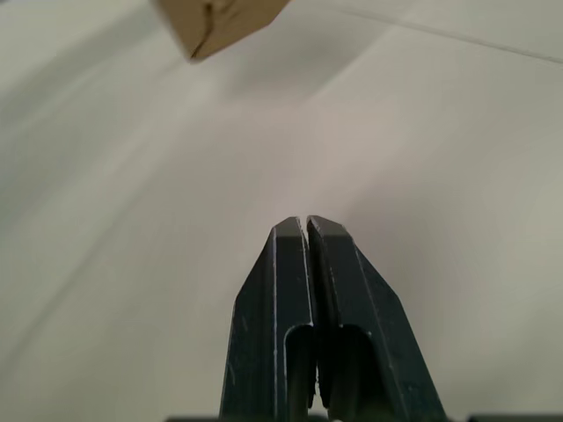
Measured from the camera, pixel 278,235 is 3 inches away.
